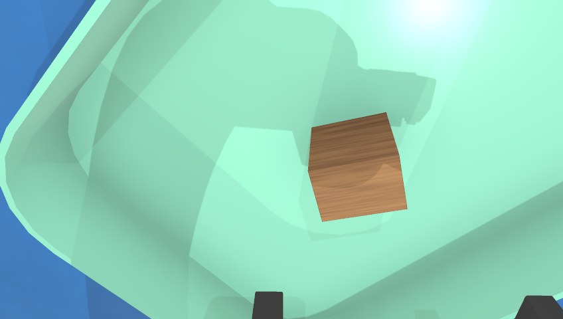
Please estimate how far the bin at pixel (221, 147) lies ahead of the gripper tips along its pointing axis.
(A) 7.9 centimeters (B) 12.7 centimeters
(B) 12.7 centimeters
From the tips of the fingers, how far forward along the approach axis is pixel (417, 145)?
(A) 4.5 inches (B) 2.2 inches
(A) 4.5 inches
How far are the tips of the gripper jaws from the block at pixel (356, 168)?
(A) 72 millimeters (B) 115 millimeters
(A) 72 millimeters
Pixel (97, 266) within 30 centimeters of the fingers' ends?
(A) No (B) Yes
(B) Yes
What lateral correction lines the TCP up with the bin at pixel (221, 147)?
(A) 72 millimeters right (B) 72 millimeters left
(B) 72 millimeters left
